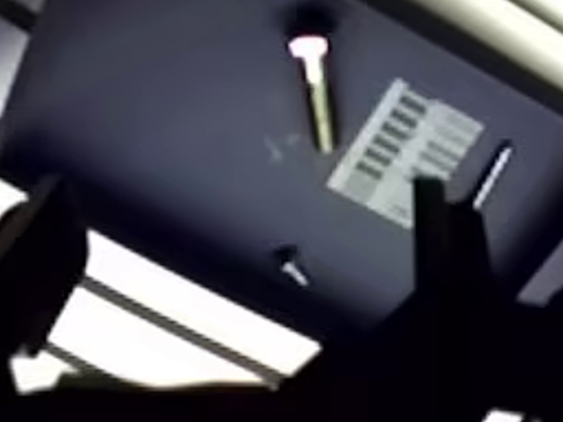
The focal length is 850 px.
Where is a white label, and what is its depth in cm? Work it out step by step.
Position in the image: (414, 137)
Opposite edges: (364, 128), (444, 182)
Apparent size = √((444 − 364)² + (182 − 128)²) = 97 px
Physical size ≈ 3.5 cm
Distance = focal length × physical size / apparent size = 850 × 3.5 / 97 = 30.7 cm
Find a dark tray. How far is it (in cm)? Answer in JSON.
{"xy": [159, 113], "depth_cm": 29.8}
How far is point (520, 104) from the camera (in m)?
0.29
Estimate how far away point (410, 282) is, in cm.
32.5
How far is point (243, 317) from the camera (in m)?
0.34
